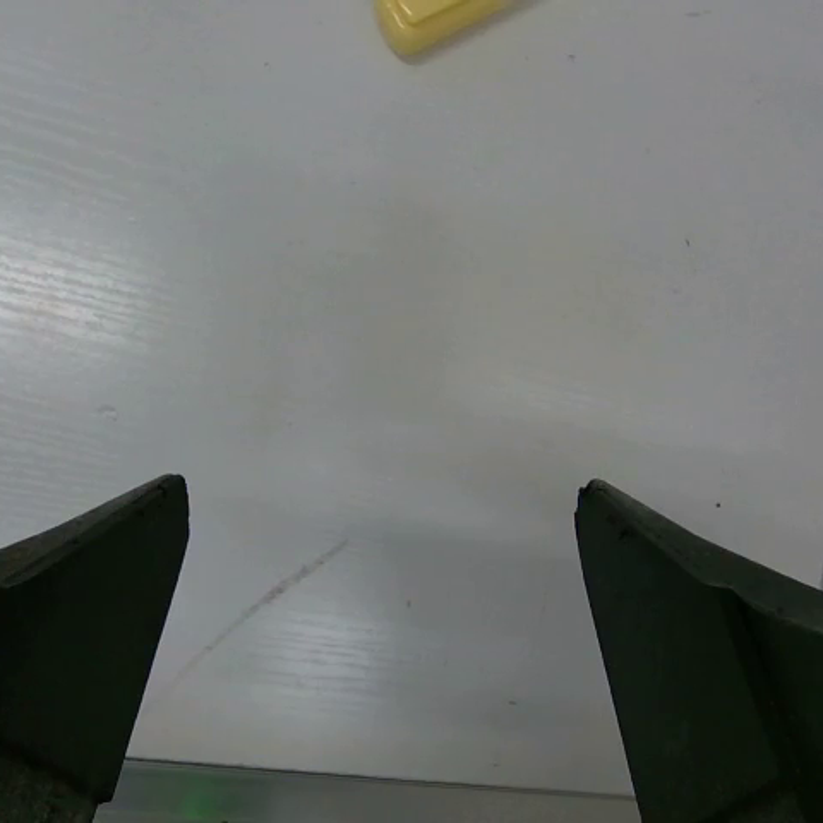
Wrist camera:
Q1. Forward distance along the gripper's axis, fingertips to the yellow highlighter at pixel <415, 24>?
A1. 173 millimetres

